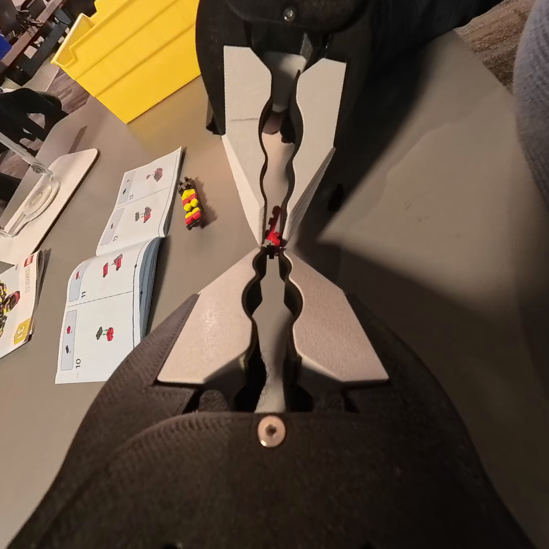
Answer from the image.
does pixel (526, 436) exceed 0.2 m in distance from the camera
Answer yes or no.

No

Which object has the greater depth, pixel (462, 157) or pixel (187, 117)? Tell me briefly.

Pixel (187, 117), I'd say.

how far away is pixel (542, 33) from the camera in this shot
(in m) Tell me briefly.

That's 0.114 m.

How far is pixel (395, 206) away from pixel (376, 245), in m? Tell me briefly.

~0.032 m

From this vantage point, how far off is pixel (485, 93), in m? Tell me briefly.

0.166 m or so.

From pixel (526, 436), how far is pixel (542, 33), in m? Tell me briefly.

Looks like 0.189 m.

